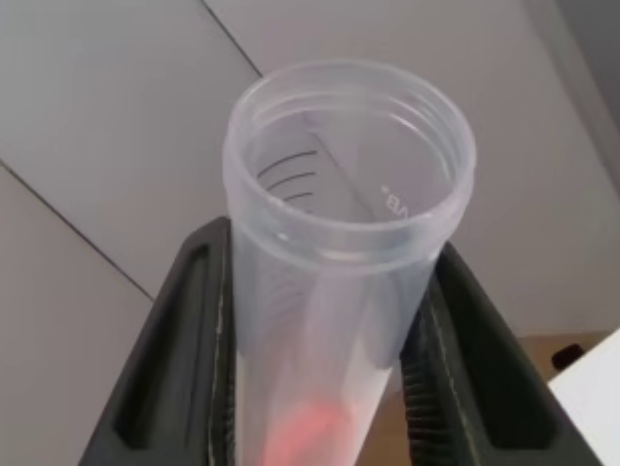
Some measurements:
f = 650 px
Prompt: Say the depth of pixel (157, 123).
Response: I'd say 40 inches.

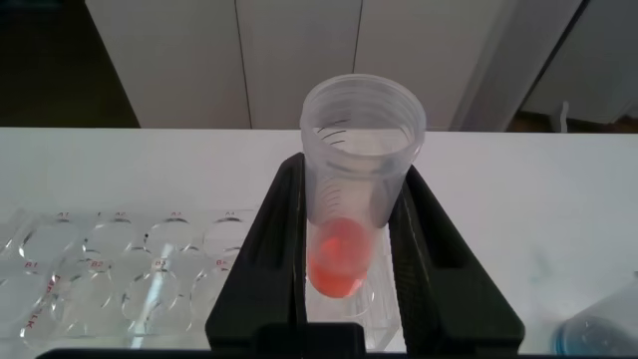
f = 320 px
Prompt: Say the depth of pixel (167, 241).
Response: I'd say 8 inches.

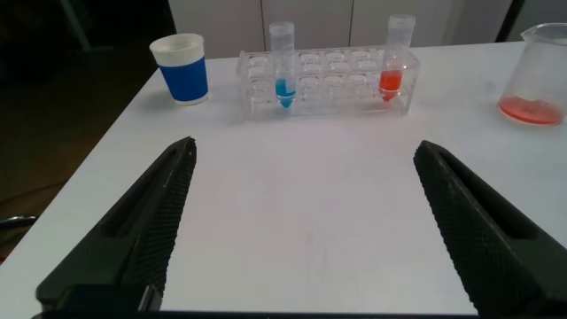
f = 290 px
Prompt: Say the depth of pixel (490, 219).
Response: I'd say 3 inches.

